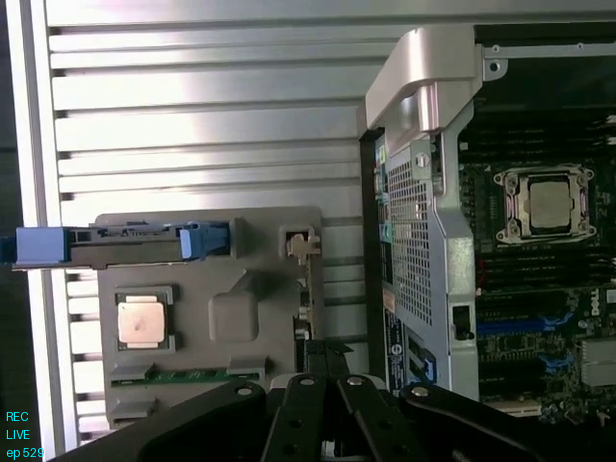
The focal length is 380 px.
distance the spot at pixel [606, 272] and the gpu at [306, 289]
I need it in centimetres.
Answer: 30.4 centimeters.
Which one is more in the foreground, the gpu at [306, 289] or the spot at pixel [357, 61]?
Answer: The gpu at [306, 289].
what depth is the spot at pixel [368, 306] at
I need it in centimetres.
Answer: 36.8 centimeters.
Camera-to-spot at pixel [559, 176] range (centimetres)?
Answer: 36.4 centimeters.
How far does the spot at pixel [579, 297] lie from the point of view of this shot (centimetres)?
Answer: 37.3 centimeters.
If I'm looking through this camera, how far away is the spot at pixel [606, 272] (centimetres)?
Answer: 37.0 centimeters.
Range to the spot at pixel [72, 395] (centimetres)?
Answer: 37.7 centimeters.
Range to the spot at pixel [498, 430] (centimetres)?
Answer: 8.3 centimeters.
